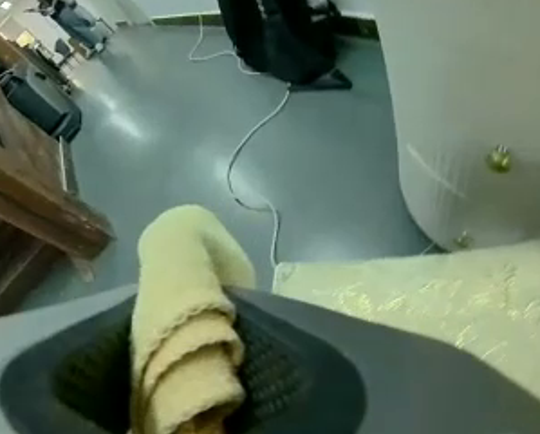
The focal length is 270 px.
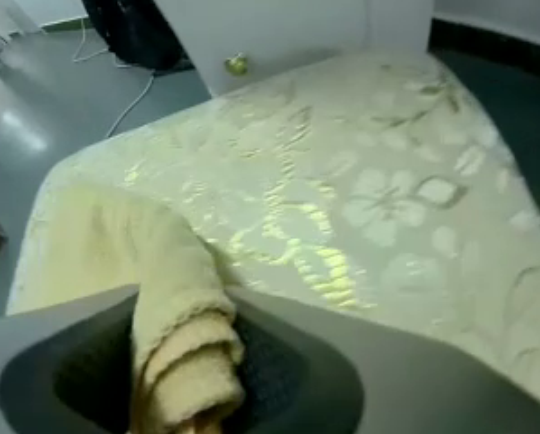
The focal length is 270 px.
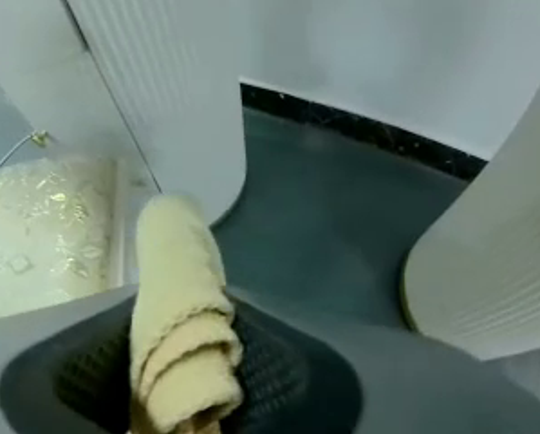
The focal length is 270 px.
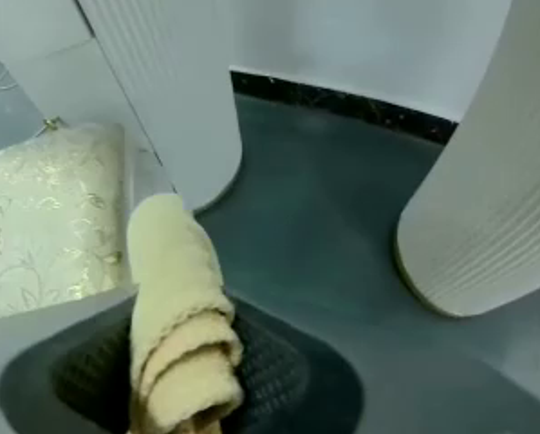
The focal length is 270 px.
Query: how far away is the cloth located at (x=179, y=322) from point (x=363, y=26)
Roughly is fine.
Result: 69 centimetres
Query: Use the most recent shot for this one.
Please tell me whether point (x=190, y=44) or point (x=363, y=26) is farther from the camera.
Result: Point (x=363, y=26)
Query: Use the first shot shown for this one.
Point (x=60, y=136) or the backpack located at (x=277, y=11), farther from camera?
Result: Point (x=60, y=136)
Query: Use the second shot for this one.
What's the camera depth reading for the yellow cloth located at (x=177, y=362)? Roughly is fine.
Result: 8 centimetres
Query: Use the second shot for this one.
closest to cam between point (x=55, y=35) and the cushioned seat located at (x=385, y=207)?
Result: The cushioned seat located at (x=385, y=207)
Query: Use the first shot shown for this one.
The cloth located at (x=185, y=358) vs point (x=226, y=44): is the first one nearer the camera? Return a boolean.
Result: True
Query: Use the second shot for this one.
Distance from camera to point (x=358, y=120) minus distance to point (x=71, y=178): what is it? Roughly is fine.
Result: -4 centimetres
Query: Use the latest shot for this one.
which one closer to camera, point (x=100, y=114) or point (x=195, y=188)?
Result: Point (x=100, y=114)
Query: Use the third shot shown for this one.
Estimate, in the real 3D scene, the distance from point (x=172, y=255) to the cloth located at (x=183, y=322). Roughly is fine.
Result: 3 centimetres
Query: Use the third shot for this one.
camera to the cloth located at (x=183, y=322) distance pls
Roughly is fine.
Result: 9 centimetres
